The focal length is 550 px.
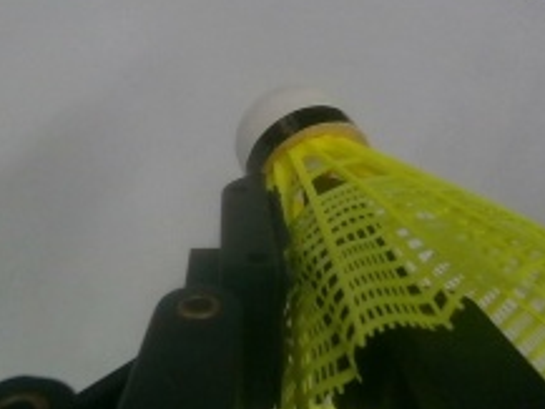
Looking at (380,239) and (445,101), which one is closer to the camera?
(380,239)

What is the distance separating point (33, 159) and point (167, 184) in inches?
1.73

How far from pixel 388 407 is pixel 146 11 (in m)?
0.19

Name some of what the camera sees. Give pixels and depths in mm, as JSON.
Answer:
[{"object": "skirt", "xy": [403, 264], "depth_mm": 77}]

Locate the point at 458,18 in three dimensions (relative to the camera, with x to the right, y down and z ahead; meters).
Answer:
(0.101, -0.102, 0.302)

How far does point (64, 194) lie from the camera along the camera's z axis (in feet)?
0.55

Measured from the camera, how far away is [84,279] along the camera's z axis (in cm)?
16.1

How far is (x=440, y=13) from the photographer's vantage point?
29.8 cm

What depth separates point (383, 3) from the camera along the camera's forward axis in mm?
280

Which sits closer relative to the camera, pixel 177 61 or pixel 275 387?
pixel 275 387

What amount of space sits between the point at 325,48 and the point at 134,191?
0.12 metres

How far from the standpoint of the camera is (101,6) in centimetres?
20.5

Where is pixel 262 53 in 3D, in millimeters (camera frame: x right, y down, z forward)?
(-5, -64, 231)

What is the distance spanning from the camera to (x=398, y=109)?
0.828ft

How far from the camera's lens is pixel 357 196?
8.9cm

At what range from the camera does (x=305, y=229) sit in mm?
89

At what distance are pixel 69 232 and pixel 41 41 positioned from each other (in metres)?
0.07

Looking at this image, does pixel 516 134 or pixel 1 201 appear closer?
pixel 1 201
